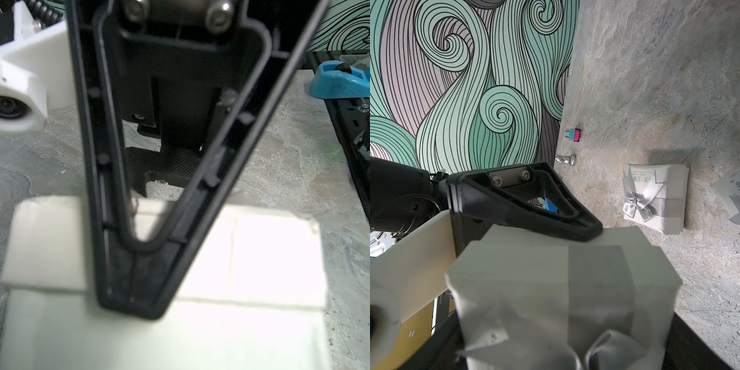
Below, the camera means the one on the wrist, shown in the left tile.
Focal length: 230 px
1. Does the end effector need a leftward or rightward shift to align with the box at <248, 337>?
right
